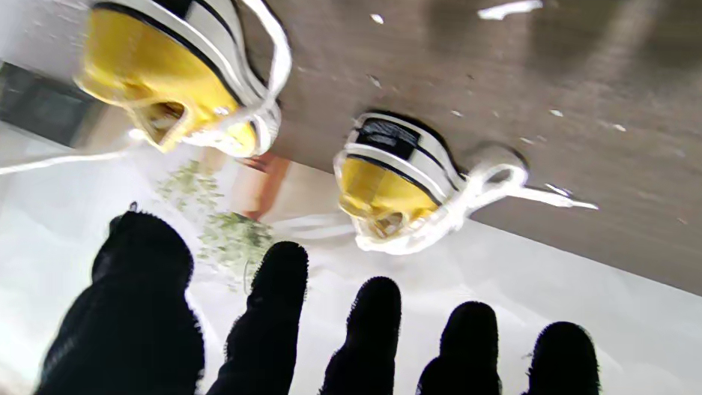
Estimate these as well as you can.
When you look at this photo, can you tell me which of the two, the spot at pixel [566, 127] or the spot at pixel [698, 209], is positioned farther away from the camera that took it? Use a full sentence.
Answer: Out of the spot at pixel [566, 127] and the spot at pixel [698, 209], the one further from the camera is the spot at pixel [698, 209].
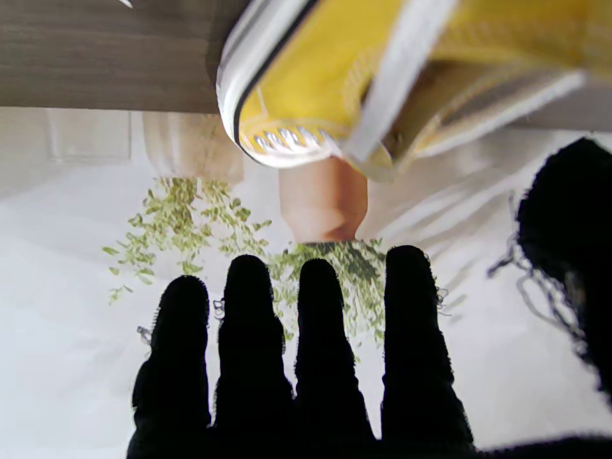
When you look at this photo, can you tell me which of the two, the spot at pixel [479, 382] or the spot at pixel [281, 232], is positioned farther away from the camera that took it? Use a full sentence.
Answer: Out of the spot at pixel [479, 382] and the spot at pixel [281, 232], the one further from the camera is the spot at pixel [479, 382].
